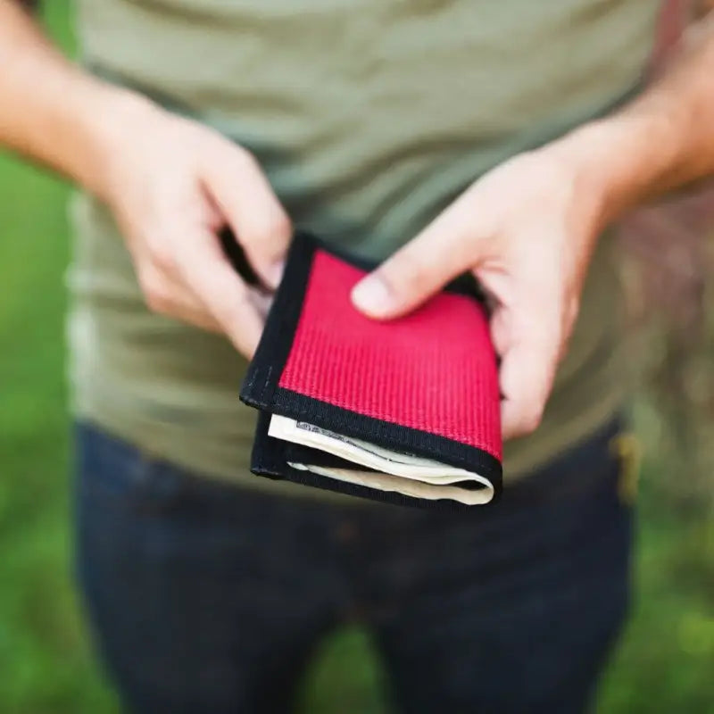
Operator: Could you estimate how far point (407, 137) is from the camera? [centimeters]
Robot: It's about 53.5 centimeters away.
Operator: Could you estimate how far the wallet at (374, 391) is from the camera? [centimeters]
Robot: It's about 45.7 centimeters away.
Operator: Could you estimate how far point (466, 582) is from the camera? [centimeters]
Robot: It's about 63.7 centimeters away.
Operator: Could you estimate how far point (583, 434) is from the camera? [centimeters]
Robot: It's about 62.6 centimeters away.
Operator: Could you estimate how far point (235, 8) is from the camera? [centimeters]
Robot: It's about 51.5 centimeters away.
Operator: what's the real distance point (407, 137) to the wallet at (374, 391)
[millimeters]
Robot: The distance is about 130 millimeters.
